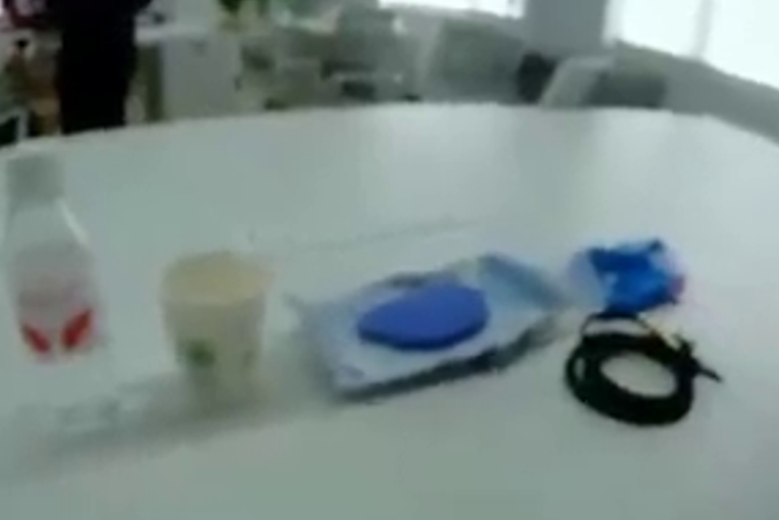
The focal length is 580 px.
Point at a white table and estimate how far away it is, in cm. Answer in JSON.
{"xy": [397, 165], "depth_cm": 83.8}
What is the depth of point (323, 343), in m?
0.405
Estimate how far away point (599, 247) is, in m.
0.525
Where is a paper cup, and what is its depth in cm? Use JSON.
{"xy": [217, 318], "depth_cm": 32.4}
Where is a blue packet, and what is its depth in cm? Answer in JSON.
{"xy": [624, 275], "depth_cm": 53.9}
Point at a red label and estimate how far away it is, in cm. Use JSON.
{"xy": [72, 327], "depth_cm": 28.4}
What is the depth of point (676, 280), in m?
0.538
